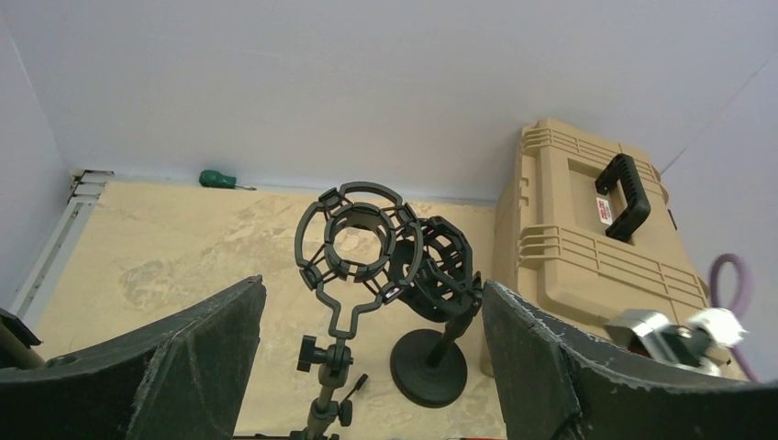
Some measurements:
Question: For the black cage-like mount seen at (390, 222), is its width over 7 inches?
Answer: no

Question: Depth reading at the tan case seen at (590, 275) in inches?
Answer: 17.4 inches

